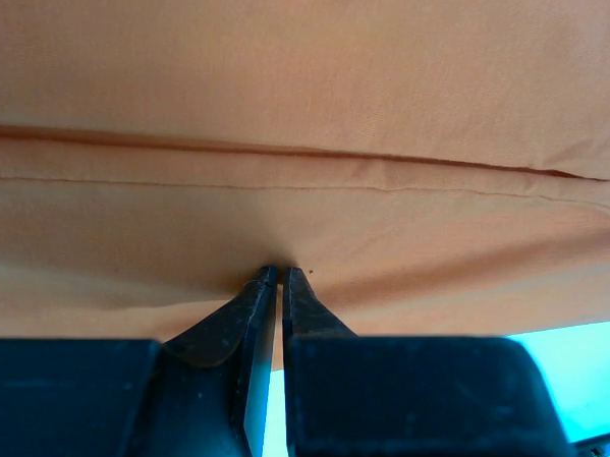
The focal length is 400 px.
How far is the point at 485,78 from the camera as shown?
4.83 inches

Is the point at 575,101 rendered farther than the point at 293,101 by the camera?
Yes

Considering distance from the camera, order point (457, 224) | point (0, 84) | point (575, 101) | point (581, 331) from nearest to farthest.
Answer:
1. point (0, 84)
2. point (575, 101)
3. point (457, 224)
4. point (581, 331)

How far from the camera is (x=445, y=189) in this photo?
14.8cm

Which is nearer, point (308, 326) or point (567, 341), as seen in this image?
point (308, 326)

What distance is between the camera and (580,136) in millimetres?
148

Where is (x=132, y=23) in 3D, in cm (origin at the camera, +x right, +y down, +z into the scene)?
(-3.9, -4.6, 8.8)

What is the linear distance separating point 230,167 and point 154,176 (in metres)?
0.022

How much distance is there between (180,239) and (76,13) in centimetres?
6.8

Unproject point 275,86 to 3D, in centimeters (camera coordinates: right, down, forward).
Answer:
(-0.8, -3.8, 10.6)

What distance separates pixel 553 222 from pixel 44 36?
198mm

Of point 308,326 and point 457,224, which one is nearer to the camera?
point 308,326

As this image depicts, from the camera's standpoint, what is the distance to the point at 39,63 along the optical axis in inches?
3.47

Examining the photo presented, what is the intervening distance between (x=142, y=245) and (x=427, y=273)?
119 millimetres

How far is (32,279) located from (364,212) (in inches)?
4.39

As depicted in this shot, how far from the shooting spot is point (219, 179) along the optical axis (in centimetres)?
12.0

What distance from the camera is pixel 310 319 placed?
0.097m

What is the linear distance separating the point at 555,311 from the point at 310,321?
20.5 centimetres

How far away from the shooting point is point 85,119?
98 millimetres

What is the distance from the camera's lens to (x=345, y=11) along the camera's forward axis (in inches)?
3.89

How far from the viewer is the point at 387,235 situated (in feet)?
0.505

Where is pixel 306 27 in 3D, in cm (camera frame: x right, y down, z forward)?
(0.0, -5.0, 9.9)

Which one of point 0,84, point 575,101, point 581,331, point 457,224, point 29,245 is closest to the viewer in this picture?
point 0,84
